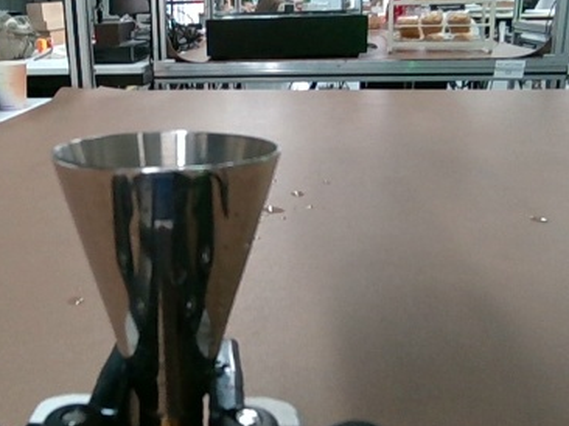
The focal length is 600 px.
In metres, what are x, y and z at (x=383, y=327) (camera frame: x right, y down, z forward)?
(0.055, 0.064, 0.356)

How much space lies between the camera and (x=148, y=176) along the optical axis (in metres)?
0.100

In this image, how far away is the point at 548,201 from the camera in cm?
56.4

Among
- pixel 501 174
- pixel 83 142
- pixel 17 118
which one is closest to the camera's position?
pixel 83 142

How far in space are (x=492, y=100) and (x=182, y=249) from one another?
1.059 meters

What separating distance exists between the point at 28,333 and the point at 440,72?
1616 millimetres

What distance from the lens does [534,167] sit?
669 millimetres

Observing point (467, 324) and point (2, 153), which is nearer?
point (467, 324)

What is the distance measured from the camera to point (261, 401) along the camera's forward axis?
0.184 metres

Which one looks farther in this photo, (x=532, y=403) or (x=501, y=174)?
(x=501, y=174)

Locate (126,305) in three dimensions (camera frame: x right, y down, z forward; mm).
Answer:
(-30, 18, 114)

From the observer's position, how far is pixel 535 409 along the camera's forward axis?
0.291 meters

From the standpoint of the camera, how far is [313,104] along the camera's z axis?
1043 millimetres

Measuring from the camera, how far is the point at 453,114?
37.62 inches

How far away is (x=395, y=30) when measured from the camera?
2045 mm

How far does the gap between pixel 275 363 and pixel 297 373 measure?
0.55 inches

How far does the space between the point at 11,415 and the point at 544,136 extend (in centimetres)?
73.7
